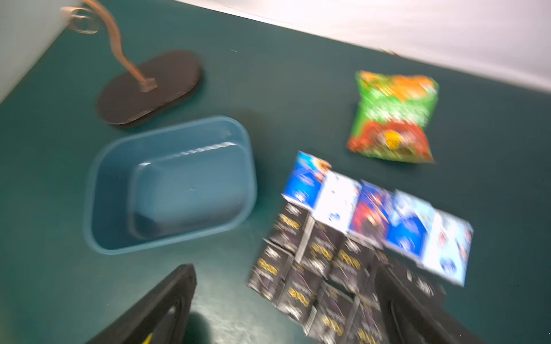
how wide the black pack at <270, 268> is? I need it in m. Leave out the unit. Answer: 0.047
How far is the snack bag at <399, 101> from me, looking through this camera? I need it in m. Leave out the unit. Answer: 0.317
